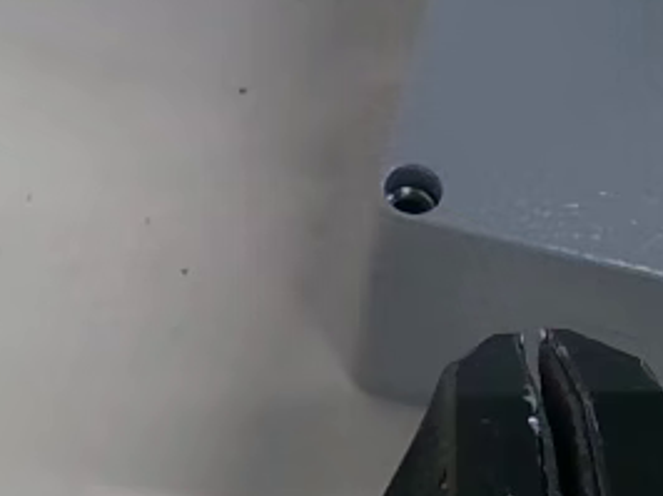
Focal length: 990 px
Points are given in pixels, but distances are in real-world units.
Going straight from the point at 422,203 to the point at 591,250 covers 0.022 m.
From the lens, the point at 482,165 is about 0.123 m away.
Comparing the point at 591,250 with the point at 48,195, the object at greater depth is the point at 48,195.
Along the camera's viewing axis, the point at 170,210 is 0.178 m out.
